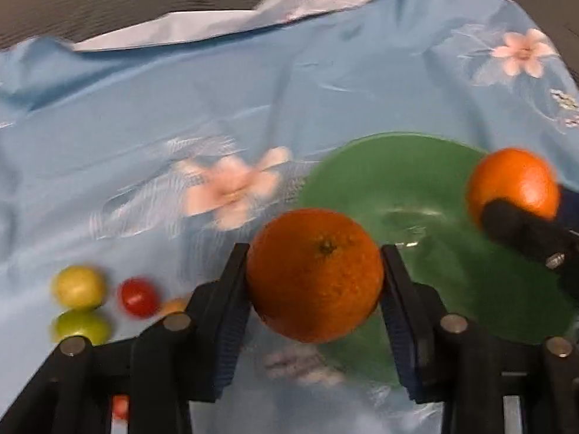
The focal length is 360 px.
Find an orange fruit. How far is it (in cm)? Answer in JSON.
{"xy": [313, 263], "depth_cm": 9.0}
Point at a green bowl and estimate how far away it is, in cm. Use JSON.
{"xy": [402, 184], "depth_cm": 31.1}
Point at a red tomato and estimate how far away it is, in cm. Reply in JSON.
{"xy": [140, 300], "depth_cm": 21.4}
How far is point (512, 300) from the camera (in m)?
0.24
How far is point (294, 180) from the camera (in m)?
0.34
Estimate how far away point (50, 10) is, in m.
0.36
